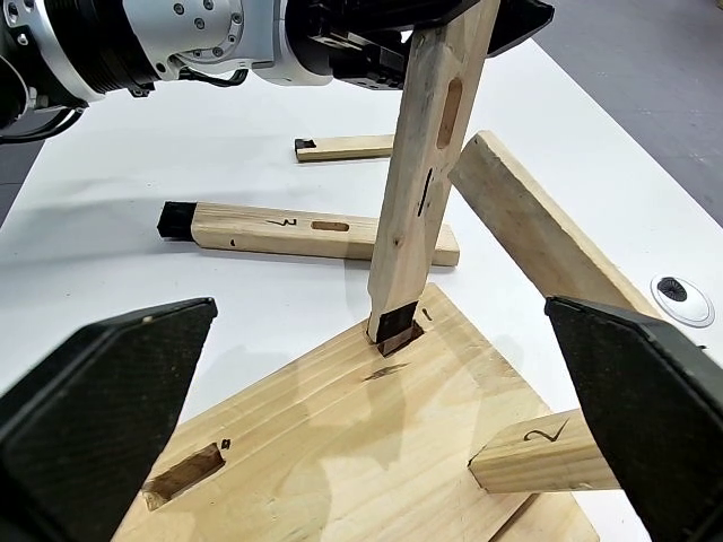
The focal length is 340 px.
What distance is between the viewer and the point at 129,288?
26.2cm

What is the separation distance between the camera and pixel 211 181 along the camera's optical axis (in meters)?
0.339

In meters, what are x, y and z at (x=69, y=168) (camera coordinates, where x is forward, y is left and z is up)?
(0.328, 0.291, 0.115)

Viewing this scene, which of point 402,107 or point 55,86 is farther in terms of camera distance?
point 55,86

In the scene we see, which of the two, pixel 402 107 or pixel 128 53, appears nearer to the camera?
pixel 402 107

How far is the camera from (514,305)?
0.295 metres

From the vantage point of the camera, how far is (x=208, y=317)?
0.095m

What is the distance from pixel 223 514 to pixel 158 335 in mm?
143

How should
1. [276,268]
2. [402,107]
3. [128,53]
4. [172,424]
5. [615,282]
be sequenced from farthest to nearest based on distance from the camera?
[276,268], [128,53], [402,107], [615,282], [172,424]

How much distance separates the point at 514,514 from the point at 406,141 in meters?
0.204

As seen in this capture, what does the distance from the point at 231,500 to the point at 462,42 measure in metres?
0.243

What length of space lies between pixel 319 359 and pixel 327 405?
3.0cm

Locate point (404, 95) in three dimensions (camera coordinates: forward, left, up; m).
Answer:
(0.164, -0.015, 0.092)

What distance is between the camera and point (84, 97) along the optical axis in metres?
0.226

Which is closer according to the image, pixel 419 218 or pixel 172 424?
pixel 172 424

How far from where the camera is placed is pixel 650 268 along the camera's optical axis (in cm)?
33.8

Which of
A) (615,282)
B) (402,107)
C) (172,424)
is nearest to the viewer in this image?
(172,424)

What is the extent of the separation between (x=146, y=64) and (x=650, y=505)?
1.018ft

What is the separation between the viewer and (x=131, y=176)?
1.087 feet

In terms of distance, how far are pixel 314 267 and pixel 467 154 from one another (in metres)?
0.174

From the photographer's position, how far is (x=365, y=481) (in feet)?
0.601

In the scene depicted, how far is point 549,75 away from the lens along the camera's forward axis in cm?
57.5

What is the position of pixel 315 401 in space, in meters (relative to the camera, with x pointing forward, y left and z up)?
(0.205, 0.034, -0.067)
